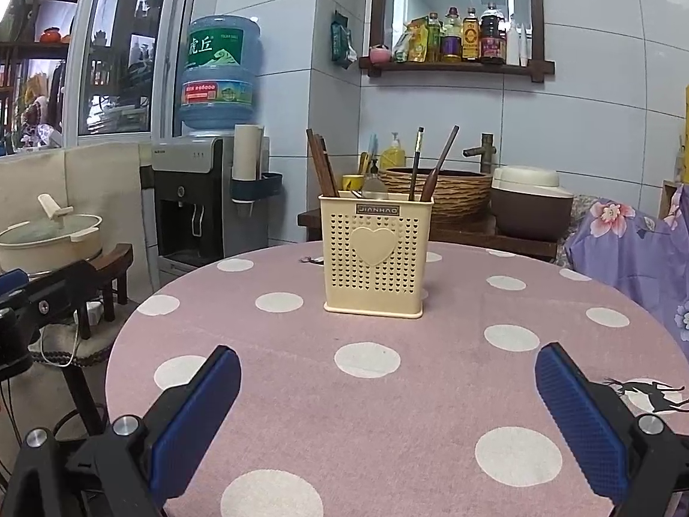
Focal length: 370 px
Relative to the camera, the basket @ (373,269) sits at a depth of 47.5 cm.
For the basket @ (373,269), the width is 13.1 cm.
